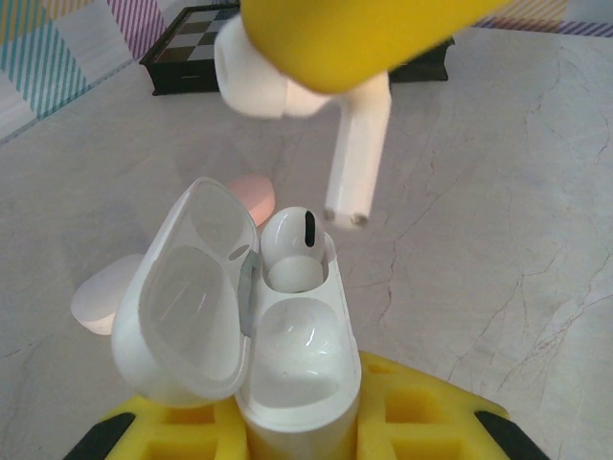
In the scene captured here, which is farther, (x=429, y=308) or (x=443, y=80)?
(x=443, y=80)

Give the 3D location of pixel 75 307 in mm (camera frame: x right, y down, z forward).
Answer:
(-145, 49, 239)

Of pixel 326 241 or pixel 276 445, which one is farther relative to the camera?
pixel 326 241

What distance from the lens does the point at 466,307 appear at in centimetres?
23.7

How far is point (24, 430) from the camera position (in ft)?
0.708

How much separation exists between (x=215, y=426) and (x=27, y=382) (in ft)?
0.814

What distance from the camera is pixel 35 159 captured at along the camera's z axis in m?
0.406

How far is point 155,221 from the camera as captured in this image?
31.9cm

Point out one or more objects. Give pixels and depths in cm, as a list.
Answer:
- closed white case (101, 299): 24.0 cm
- checkerboard (192, 43): 46.6 cm
- seated earbud (292, 244): 8.3 cm
- marbled worktop (498, 240): 26.9 cm
- glossy white charging case (302, 355): 6.4 cm

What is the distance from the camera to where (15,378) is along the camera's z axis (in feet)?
0.781

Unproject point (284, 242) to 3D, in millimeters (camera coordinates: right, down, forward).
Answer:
(-4, 3, 84)

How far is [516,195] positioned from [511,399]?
0.162 meters

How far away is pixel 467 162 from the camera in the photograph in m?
0.328

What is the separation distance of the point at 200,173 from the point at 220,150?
1.48 inches

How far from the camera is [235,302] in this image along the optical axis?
0.069 m

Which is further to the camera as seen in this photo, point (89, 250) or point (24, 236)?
point (24, 236)

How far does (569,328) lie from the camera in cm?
22.1

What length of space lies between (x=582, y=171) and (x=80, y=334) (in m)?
0.404
